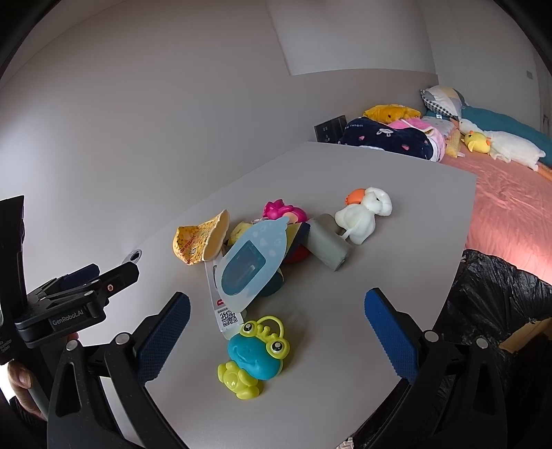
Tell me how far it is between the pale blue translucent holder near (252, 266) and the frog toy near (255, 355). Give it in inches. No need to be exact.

3 inches

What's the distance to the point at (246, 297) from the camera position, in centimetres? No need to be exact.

19 centimetres

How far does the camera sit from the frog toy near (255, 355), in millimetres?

149 millimetres

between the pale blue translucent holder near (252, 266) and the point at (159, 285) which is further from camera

the point at (159, 285)

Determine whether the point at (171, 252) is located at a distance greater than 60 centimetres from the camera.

no

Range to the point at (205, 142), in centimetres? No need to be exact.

43 centimetres

